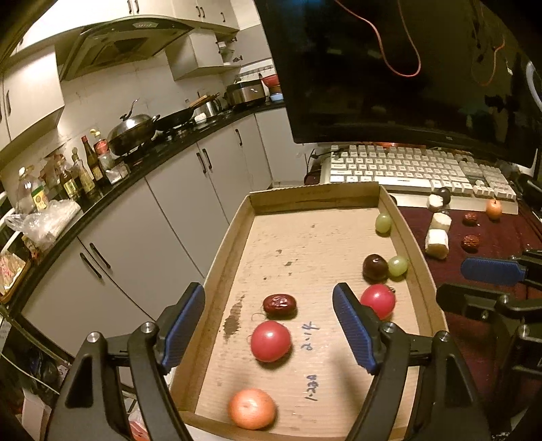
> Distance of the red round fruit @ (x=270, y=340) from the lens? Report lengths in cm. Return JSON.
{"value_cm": 14.0}
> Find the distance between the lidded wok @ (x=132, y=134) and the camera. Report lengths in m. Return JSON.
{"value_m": 0.803}
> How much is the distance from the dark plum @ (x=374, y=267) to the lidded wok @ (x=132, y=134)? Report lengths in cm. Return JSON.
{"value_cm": 112.3}
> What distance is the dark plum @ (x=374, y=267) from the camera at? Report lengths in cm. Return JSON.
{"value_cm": 18.0}
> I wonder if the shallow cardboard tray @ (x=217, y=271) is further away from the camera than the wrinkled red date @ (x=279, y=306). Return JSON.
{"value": true}
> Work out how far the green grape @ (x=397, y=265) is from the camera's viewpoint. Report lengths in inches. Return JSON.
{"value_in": 7.0}
